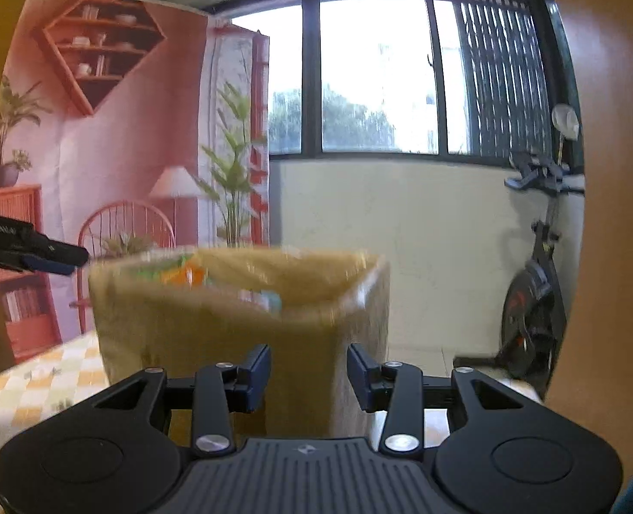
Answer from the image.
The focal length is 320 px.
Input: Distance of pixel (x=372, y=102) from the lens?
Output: approx. 1.65 m
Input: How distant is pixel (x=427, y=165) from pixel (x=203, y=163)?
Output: approx. 1.05 m
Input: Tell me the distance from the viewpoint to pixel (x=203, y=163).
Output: approx. 1.25 m
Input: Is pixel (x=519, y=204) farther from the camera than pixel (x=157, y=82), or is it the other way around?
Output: pixel (x=519, y=204)
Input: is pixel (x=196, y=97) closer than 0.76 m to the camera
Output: no
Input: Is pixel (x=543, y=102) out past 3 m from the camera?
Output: no
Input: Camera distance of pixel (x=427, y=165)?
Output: approx. 1.49 m
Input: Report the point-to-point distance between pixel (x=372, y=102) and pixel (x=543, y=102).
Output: approx. 1.05 m
